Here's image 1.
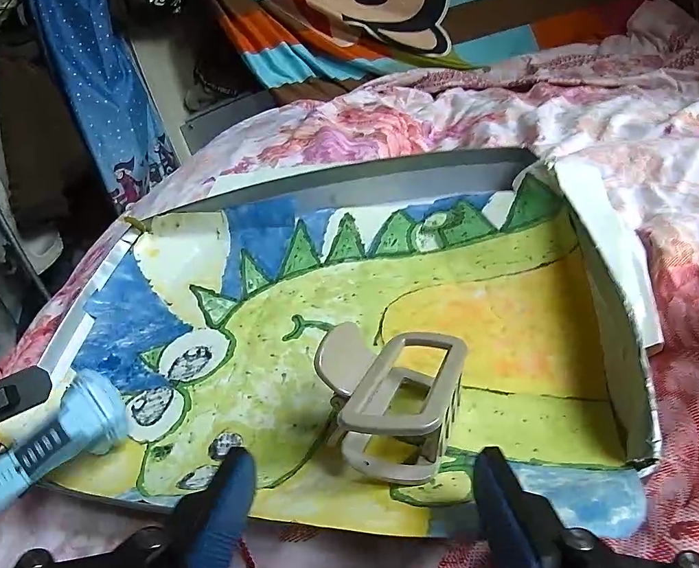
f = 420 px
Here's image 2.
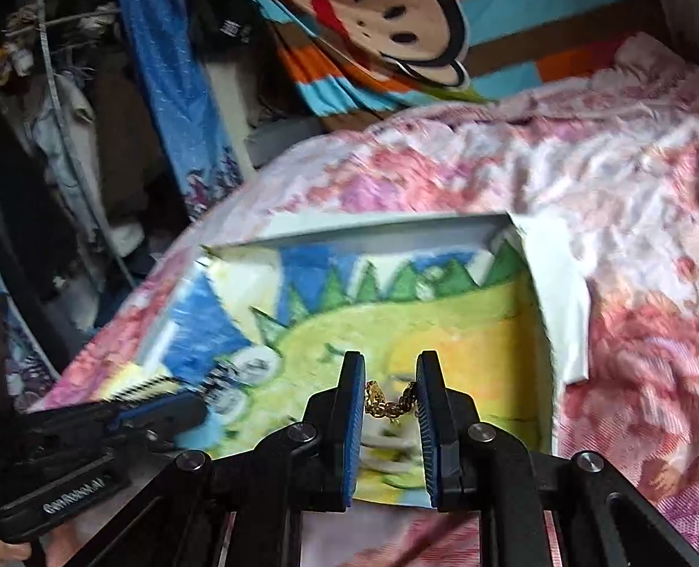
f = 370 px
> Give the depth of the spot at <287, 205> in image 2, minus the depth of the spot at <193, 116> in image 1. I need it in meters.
-0.841 metres
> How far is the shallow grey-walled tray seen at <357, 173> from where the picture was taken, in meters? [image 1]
about 0.313 metres
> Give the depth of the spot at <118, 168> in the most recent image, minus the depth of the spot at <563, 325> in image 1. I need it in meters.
0.709 metres
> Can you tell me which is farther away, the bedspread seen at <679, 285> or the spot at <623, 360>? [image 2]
the bedspread seen at <679, 285>
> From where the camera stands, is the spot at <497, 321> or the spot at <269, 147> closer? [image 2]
the spot at <497, 321>
